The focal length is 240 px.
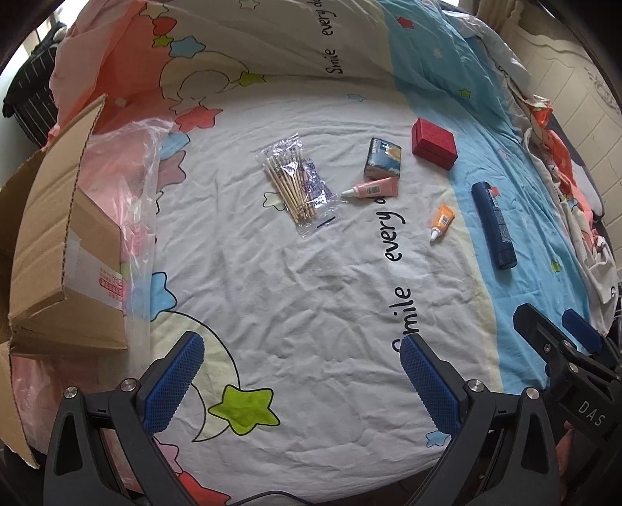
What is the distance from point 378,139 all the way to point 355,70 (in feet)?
0.711

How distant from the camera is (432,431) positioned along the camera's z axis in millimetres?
187

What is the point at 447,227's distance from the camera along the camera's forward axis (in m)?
0.266

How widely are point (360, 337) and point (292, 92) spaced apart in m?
0.408

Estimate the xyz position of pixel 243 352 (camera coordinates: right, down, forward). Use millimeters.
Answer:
(-55, 81, 210)

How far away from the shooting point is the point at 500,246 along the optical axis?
0.244m

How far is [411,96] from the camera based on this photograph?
374mm

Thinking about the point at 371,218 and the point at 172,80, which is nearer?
the point at 371,218

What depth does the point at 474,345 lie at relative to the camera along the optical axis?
0.716 ft

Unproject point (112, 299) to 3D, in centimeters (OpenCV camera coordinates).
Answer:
(-19.8, 3.4, 19.2)

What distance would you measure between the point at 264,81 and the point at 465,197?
16.40 inches

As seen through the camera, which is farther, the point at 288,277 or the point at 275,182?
the point at 275,182

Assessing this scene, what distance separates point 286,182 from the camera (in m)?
0.270

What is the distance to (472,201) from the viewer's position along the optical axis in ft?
0.946

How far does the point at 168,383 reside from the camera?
7.5cm

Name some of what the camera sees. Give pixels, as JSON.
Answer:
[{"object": "clear plastic bag", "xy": [128, 187]}, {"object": "cardboard box", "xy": [66, 273]}]

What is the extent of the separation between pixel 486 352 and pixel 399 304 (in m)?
0.143

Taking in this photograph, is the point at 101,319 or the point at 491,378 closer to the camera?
the point at 101,319
